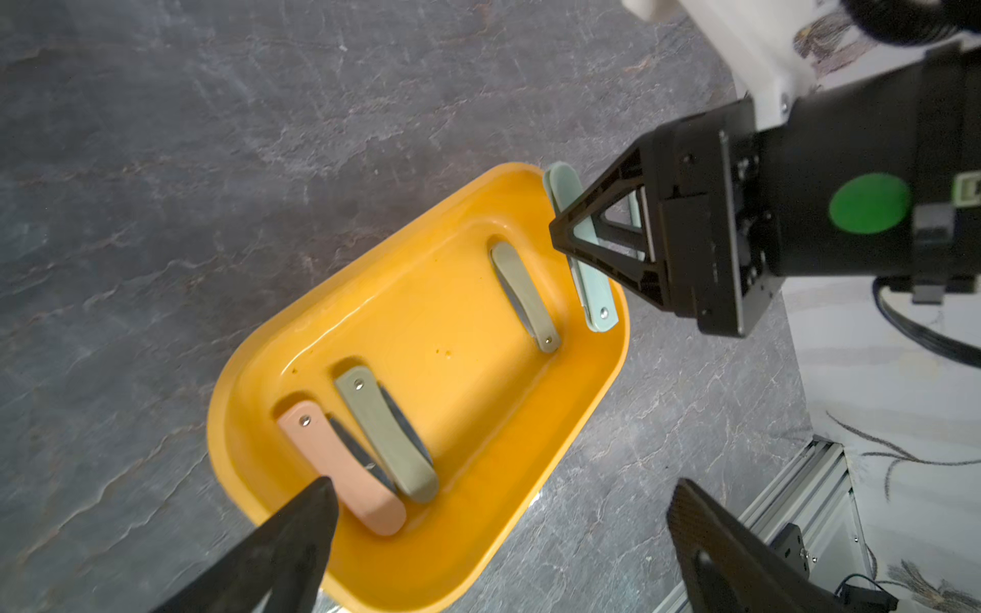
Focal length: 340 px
pointing line of jaws within 2 inches of the shallow mustard-yellow plastic storage box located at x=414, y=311
[a] No
[b] Yes
a
Moving forward 3.8 inches along where it's aimed, does the hand stay short of the shallow mustard-yellow plastic storage box?
[a] Yes
[b] No
a
